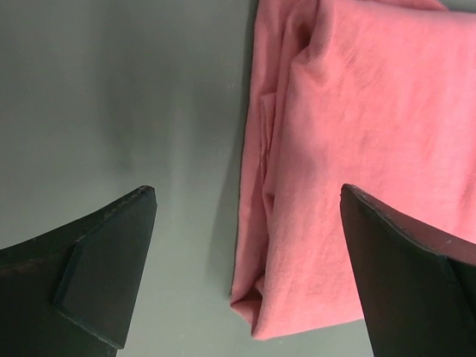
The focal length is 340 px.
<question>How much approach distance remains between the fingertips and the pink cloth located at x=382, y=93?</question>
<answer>The axial distance from the jaws to the pink cloth located at x=382, y=93 is 2.0 inches.</answer>
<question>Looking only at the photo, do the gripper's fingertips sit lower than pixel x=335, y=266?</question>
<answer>No.</answer>
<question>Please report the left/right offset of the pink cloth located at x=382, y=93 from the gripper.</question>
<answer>For the fingers to line up with the pink cloth located at x=382, y=93, the hand should shift 2.7 inches to the right.</answer>
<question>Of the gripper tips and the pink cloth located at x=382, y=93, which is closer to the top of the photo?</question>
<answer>The pink cloth located at x=382, y=93 is nearer the top of the photo than the gripper tips.</answer>
